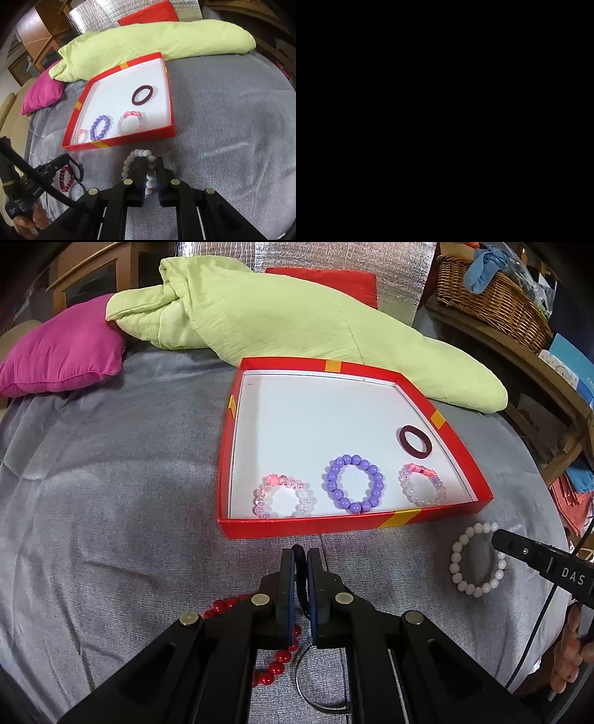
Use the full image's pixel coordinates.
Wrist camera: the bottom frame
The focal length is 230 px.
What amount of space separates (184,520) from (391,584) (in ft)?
0.548

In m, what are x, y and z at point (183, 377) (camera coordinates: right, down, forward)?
(-0.194, -0.203, 0.314)

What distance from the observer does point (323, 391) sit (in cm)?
28.9

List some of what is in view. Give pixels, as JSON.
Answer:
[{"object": "clear bracelet", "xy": [421, 485]}, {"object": "red bracelet", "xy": [276, 664]}, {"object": "pink bracelet", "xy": [283, 495]}, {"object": "thin metal ring", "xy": [315, 687]}, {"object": "dark band", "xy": [298, 553]}, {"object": "maroon ring", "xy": [413, 440]}]

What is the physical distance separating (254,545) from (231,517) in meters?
0.028

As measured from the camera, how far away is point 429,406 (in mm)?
270

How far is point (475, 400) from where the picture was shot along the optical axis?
1.131 ft

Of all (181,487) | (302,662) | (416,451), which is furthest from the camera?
(416,451)

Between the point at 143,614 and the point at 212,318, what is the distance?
1.178 feet

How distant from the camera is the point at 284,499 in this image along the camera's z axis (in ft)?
0.603

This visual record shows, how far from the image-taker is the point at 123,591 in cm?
12.0

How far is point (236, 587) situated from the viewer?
14.2 cm

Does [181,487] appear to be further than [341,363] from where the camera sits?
No

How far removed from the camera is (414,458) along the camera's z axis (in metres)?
0.228

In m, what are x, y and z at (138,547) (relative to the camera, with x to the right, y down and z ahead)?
(-0.124, 0.040, 0.144)

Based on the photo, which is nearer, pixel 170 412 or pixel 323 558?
pixel 323 558

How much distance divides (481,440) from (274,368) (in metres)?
0.382

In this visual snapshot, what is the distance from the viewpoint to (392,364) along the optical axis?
320 mm
